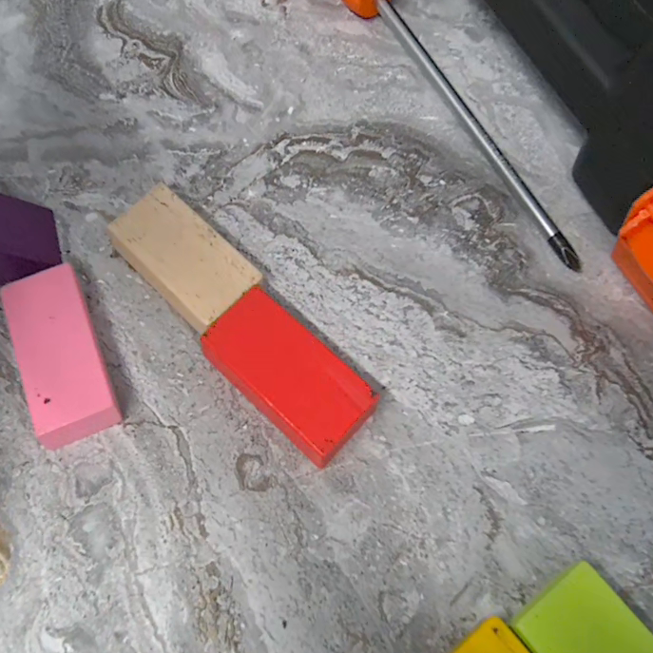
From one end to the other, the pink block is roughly 6 centimeters.
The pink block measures 3 centimeters across.
